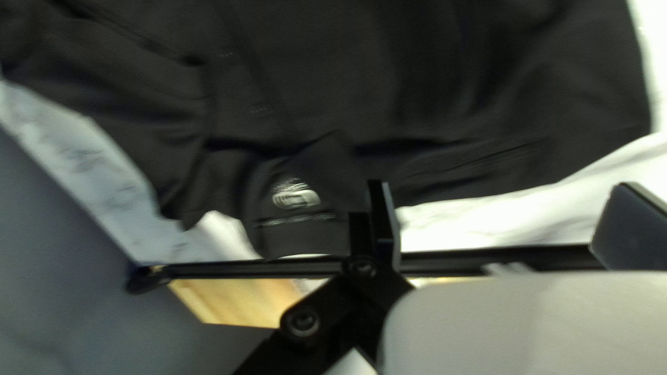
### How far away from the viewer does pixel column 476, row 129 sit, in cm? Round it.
about 26cm

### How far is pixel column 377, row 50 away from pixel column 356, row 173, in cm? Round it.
about 10cm

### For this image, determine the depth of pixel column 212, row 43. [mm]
about 288mm

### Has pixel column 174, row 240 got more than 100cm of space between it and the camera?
no

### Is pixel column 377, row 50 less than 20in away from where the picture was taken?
yes

